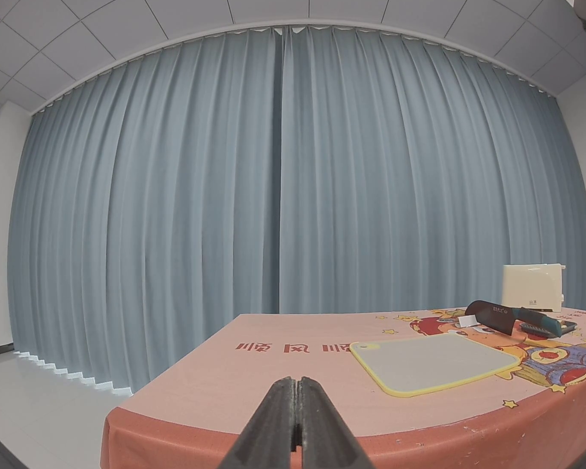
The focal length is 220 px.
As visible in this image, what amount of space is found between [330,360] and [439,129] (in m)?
1.633

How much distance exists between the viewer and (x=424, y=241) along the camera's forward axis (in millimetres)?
1186

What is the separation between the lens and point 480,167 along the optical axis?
48.63 inches

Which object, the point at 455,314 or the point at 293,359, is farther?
the point at 455,314

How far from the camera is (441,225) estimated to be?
1.199 metres

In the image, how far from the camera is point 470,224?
1187mm

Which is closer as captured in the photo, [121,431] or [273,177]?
[121,431]

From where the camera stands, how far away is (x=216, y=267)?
1.230m

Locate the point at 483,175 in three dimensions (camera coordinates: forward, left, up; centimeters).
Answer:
(122.7, -128.8, 44.6)

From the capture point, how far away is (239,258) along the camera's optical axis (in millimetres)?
1213

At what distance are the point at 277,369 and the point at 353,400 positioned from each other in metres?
0.130

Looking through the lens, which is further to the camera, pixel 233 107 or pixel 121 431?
pixel 233 107

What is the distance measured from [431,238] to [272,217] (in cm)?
94.8

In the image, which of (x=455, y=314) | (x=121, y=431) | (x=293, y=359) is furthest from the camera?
(x=455, y=314)

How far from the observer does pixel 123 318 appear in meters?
1.186

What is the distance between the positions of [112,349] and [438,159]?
256.4cm

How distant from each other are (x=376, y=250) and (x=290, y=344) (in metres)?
0.934

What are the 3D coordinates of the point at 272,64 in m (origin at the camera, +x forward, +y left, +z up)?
(1.432, 0.142, 1.251)

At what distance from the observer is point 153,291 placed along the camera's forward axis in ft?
4.031

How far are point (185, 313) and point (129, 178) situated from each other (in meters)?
1.020

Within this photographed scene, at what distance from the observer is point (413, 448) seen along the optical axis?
0.386 feet

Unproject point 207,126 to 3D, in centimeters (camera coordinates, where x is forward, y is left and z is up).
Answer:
(134.2, 54.8, 71.7)

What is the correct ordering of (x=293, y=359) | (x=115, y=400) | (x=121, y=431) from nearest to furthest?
1. (x=121, y=431)
2. (x=293, y=359)
3. (x=115, y=400)
